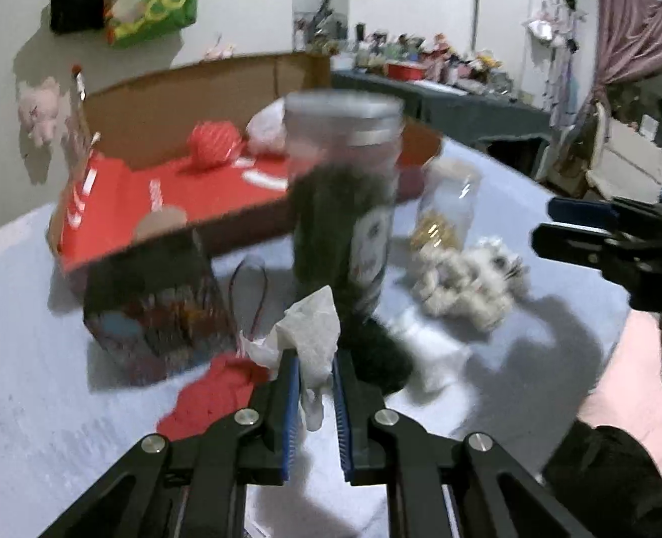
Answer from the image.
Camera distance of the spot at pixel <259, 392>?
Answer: 8.8 cm
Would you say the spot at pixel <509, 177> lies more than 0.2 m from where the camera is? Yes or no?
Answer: yes
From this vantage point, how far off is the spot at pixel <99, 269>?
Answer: 12.5 cm
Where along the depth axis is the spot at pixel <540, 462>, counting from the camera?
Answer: 11.6 cm
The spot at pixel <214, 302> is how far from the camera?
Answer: 14.0 cm
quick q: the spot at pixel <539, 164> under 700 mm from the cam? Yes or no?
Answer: no
